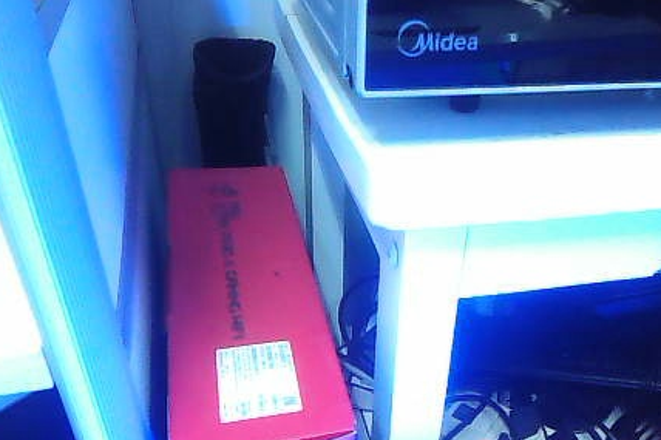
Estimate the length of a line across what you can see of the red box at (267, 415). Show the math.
Physical size ~ 10.9 cm
Opposite edges: (168, 424), (351, 408)
Size in pixels = sqrt((351 - 168)**2 + (424 - 408)**2) = 184 px
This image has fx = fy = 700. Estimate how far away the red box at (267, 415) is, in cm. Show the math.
Distance from the camera = focal length * physical size / size in pixels = 700 * 10.9 / 184 = 41.5 cm
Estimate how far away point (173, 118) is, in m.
0.906
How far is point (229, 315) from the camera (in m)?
0.495
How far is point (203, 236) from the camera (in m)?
0.575
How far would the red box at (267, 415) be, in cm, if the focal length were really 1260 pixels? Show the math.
Distance from the camera = focal length * physical size / size in pixels = 1260 * 10.9 / 184 = 74.6 cm
